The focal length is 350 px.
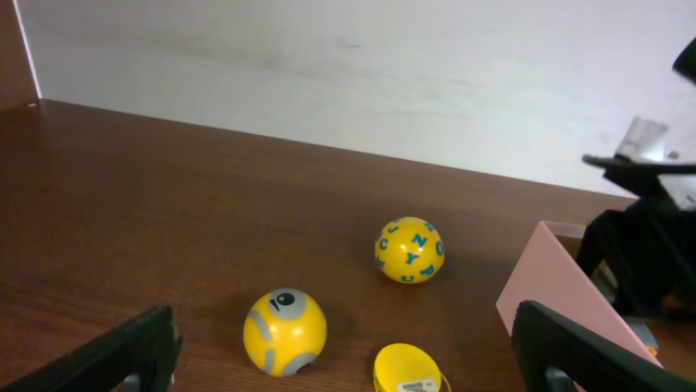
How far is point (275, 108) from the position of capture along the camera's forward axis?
0.594 m

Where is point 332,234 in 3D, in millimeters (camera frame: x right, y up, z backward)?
(-20, -43, -407)

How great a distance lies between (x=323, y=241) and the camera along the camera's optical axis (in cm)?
39.5

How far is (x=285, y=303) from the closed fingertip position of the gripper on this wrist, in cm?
15.2

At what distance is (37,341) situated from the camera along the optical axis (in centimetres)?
24.6

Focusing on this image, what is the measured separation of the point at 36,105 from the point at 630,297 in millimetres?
816

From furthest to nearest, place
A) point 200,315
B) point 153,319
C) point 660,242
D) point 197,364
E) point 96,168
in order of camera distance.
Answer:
point 96,168, point 200,315, point 197,364, point 660,242, point 153,319

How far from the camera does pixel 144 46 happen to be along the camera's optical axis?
1.835 ft

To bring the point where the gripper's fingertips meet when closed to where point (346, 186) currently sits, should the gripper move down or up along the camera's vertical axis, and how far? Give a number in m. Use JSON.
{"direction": "up", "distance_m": 0.048}

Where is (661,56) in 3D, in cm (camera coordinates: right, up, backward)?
(46.8, 21.1, -52.4)

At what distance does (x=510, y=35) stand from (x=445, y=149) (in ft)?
0.646

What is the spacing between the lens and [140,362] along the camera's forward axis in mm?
78

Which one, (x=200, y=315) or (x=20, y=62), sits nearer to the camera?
(x=200, y=315)

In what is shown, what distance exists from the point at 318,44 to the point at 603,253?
46.9cm

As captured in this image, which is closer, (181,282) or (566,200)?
(181,282)

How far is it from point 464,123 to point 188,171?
1.426 ft

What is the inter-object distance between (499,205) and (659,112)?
0.311 meters

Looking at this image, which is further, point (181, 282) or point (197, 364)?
point (181, 282)

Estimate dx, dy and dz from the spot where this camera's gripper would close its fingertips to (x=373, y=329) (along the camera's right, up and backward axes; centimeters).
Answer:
(2.1, -7.9, -20.5)

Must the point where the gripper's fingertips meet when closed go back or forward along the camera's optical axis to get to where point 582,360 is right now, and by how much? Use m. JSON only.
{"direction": "back", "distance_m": 0.026}

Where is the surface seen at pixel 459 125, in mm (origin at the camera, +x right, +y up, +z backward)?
(184, 119, -591)

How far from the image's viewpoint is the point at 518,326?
0.094m

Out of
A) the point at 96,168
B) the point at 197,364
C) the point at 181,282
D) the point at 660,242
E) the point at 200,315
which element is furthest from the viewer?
the point at 96,168

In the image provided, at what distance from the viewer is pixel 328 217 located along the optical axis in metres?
0.437

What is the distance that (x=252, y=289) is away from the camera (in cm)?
31.8

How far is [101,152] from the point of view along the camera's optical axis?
486 millimetres

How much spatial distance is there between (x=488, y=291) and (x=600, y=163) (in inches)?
6.32
